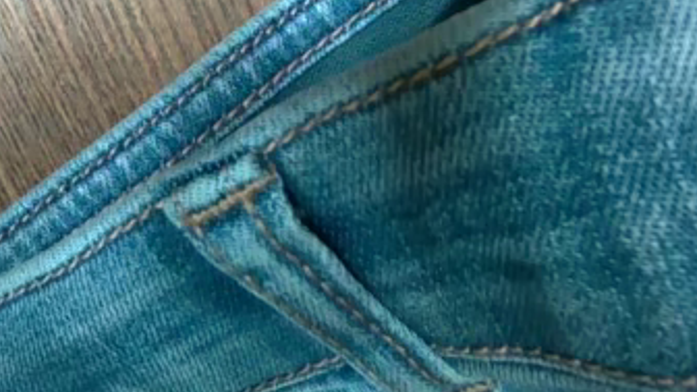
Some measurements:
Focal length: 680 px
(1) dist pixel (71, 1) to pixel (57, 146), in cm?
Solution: 2.0
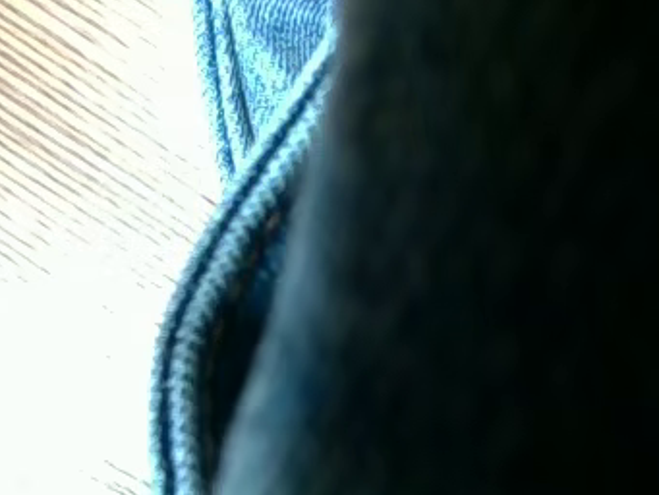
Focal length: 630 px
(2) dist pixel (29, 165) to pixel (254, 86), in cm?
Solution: 5.4
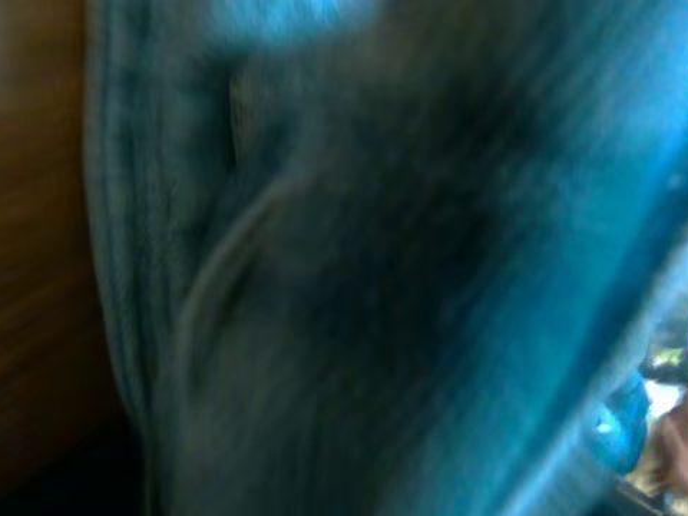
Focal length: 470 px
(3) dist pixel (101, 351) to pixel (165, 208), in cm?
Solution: 2.7
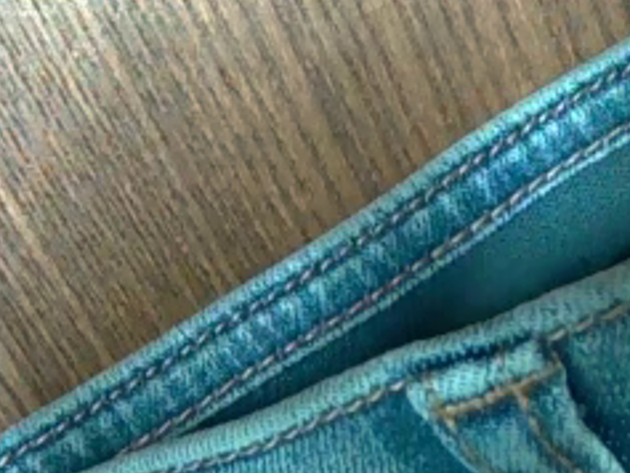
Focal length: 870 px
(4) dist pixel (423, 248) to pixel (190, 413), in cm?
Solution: 3.2
